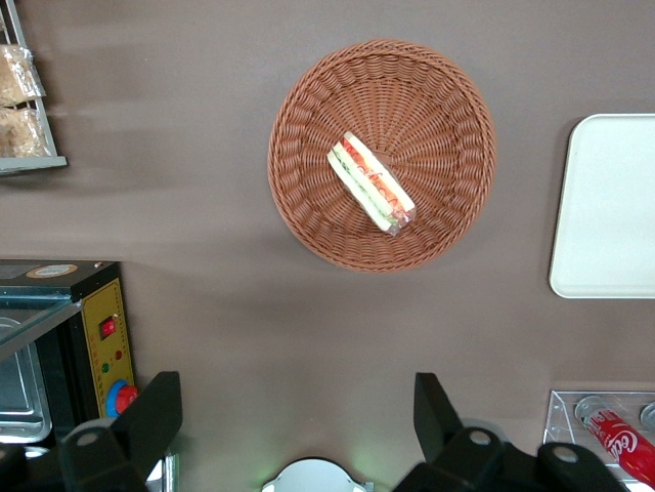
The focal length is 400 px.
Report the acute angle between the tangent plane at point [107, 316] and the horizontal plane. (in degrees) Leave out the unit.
88

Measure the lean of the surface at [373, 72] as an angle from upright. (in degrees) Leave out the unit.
34

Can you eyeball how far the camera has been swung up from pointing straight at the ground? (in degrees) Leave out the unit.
15

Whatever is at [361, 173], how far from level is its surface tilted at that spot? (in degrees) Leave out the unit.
43

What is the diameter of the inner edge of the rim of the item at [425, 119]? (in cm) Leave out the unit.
27.6

